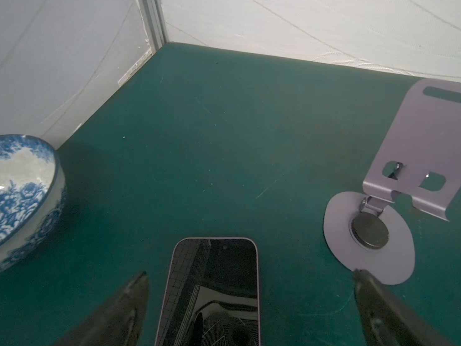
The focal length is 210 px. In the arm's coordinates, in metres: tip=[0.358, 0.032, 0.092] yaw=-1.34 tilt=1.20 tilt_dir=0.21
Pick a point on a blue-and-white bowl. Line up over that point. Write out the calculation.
Blue-and-white bowl: pixel (2, 195)
Spot straight below the gripper: (247, 315)
Error right in the picture: about -0.229 m
Error up in the picture: about 0.085 m
Picture right, in the arm's axes = (cos(yaw), sin(yaw)) = (cos(-1.34), sin(-1.34)) = (0.229, -0.973)
Picture up, in the arm's axes = (-sin(yaw), cos(yaw)) = (0.973, 0.229)
Move = error right * picture right + error up * picture up = -0.229 * (0.229, -0.973) + 0.085 * (0.973, 0.229) = (0.030, 0.242) m
Target = tip + move = (0.358, 0.032) + (0.030, 0.242) = (0.388, 0.274) m
Distance to move = sqrt(0.030^2 + 0.242^2) = 0.244 m
Lined up to begin with (within 0.02 m)? 0.244 >= 0.02, so no
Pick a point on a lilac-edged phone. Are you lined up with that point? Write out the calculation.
Lilac-edged phone: pixel (214, 296)
Spot straight below the gripper: (247, 315)
Error right in the picture: about -0.025 m
Error up in the picture: about 0.011 m
Picture right, in the arm's axes = (cos(yaw), sin(yaw)) = (cos(-1.34), sin(-1.34)) = (0.229, -0.973)
Picture up, in the arm's axes = (-sin(yaw), cos(yaw)) = (0.973, 0.229)
Move = error right * picture right + error up * picture up = -0.025 * (0.229, -0.973) + 0.011 * (0.973, 0.229) = (0.005, 0.027) m
Target = tip + move = (0.358, 0.032) + (0.005, 0.027) = (0.363, 0.059) m
Distance to move = sqrt(0.005^2 + 0.027^2) = 0.027 m
Lined up (within 0.02 m)? 0.027 >= 0.02, so no
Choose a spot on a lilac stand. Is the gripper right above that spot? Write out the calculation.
Lilac stand: pixel (409, 178)
Spot straight below the gripper: (247, 315)
Error right in the picture: about 0.119 m
Error up in the picture: about 0.071 m
Picture right, in the arm's axes = (cos(yaw), sin(yaw)) = (cos(-1.34), sin(-1.34)) = (0.229, -0.973)
Picture up, in the arm's axes = (-sin(yaw), cos(yaw)) = (0.973, 0.229)
Move = error right * picture right + error up * picture up = 0.119 * (0.229, -0.973) + 0.071 * (0.973, 0.229) = (0.096, -0.100) m
Target = tip + move = (0.358, 0.032) + (0.096, -0.100) = (0.454, -0.068) m
Distance to move = sqrt(0.096^2 + (-0.100)^2) = 0.139 m
Lined up (within 0.02 m)? 0.139 >= 0.02, so no
